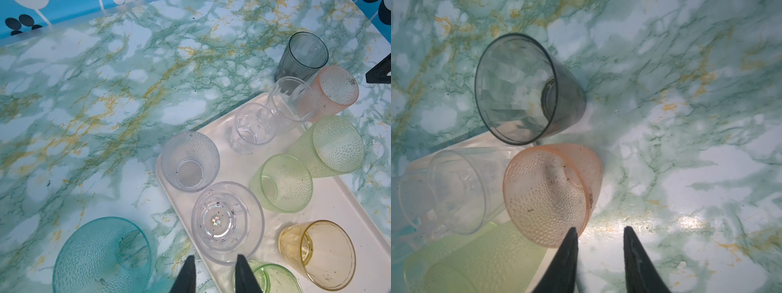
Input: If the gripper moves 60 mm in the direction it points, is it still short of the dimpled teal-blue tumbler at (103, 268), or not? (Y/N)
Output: Y
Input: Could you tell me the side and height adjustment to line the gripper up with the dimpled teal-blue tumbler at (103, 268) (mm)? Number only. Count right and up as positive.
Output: [-133, -128]
